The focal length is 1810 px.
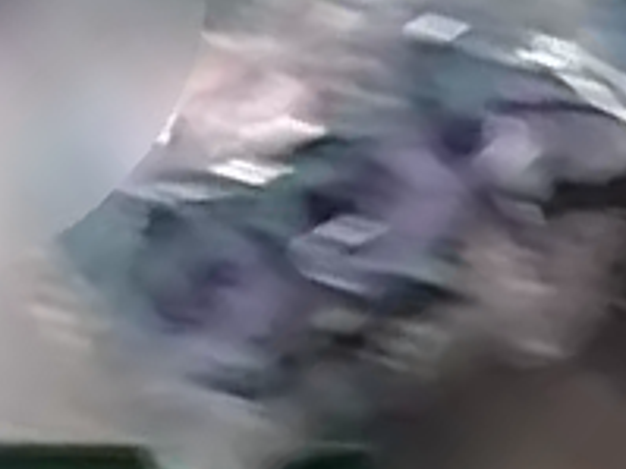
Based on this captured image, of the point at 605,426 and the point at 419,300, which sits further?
the point at 605,426

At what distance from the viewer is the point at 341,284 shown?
0.710 meters

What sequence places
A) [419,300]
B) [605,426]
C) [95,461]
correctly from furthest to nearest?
[605,426] > [95,461] > [419,300]

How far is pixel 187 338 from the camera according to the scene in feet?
2.339

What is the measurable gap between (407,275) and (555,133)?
0.110m

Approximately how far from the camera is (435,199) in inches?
28.13

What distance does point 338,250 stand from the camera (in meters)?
0.709

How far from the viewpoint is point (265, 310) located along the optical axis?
0.709 metres

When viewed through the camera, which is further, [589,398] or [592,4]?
[589,398]

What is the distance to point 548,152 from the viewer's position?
77.6 centimetres

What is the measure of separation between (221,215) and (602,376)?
31.1 cm

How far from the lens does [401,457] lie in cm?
81.0

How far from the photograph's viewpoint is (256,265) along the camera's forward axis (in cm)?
71.6

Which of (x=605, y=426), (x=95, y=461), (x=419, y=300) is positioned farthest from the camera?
(x=605, y=426)

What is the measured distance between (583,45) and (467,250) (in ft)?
0.352

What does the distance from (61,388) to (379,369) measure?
8.36 inches

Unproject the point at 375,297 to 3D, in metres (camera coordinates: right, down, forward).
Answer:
(0.024, 0.024, 0.708)

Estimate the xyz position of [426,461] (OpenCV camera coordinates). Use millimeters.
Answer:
(50, 101, 818)

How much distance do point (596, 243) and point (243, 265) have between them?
14.7 centimetres

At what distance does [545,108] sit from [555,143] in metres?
0.017

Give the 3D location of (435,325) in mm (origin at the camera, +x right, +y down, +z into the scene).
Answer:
(48, 36, 722)

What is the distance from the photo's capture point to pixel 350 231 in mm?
708
